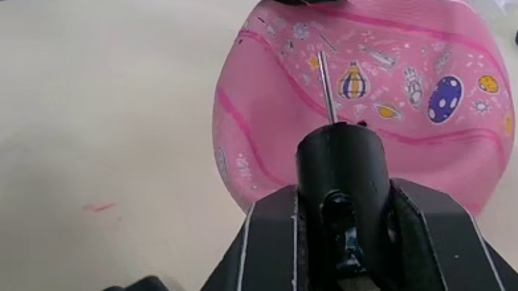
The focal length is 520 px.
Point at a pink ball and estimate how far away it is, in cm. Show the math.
Position in the image: (414, 57)
Opposite edges: (217, 89), (511, 95)
Size in the image = √((511 - 217)² + (95 - 89)²) = 294 px
Physical size ≈ 15.5 cm
Distance from the camera = focal length · physical size / size in the image = 520 · 15.5 / 294 = 27.4 cm
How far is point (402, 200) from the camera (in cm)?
8.9
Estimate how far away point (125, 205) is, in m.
0.359
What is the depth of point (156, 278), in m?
0.287
